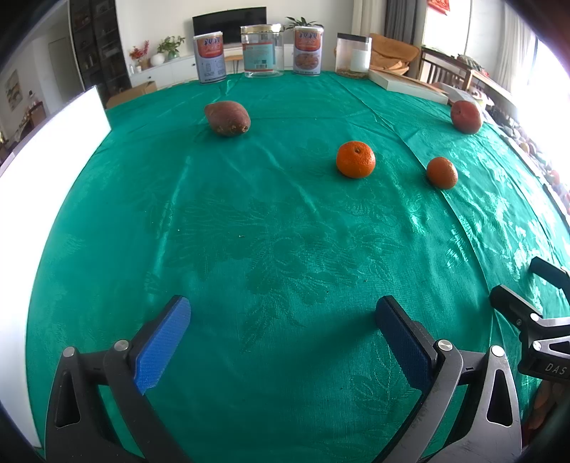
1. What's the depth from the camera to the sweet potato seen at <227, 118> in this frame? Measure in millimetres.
Looks like 185 mm.
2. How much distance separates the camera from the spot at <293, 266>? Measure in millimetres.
I'd say 124 mm.
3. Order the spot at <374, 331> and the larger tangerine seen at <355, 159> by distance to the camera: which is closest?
The nearer one is the spot at <374, 331>.
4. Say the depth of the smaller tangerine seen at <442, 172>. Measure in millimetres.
Its depth is about 153 mm.
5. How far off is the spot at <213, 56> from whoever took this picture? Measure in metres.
It's about 0.318 m away.
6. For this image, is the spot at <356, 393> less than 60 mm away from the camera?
no
